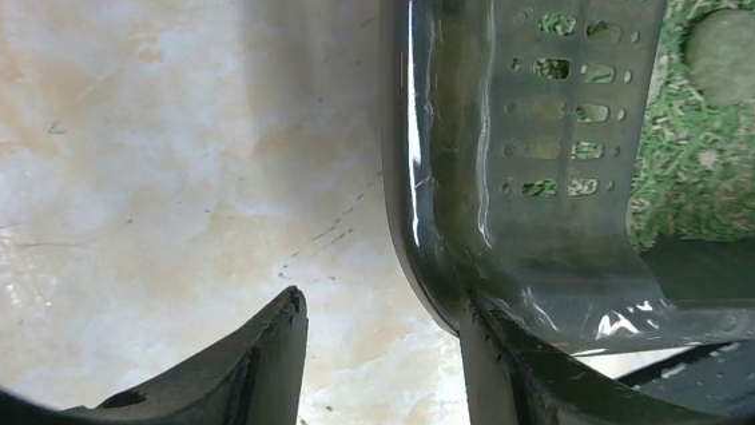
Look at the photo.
Am I, at my fingertips, closer than 2.6 centimeters to the litter box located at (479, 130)?

Nope.

